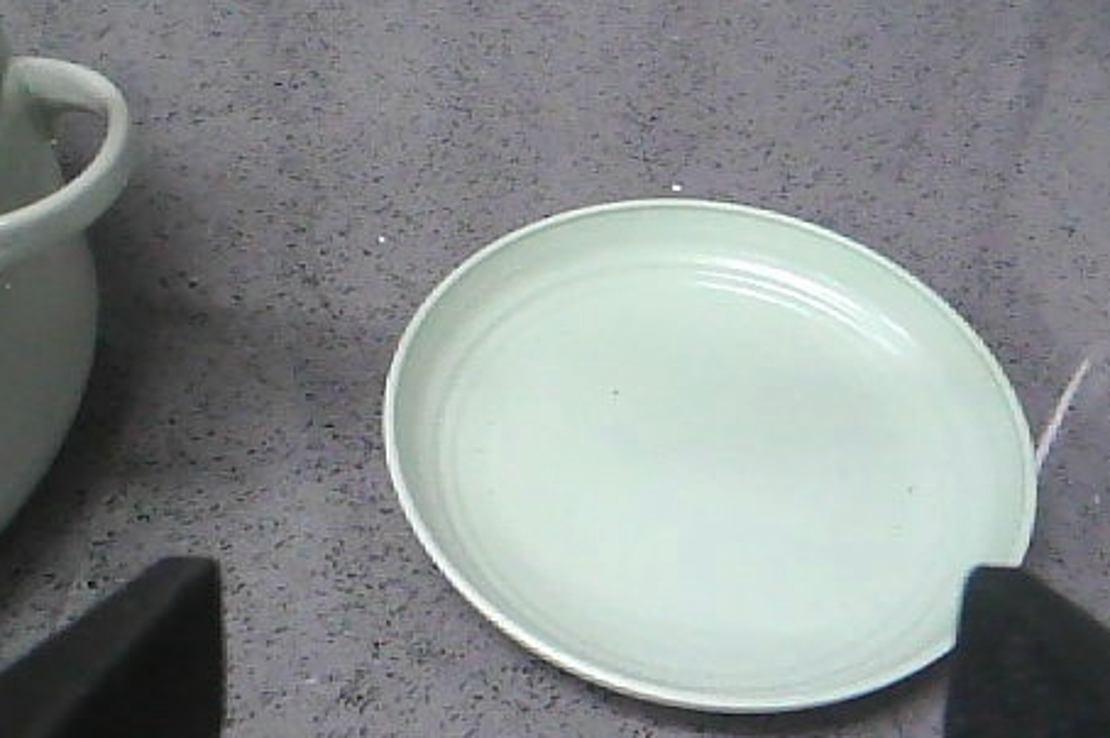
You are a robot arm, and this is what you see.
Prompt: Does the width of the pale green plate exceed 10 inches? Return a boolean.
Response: False

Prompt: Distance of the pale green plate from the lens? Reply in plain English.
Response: The depth is 15.5 inches.

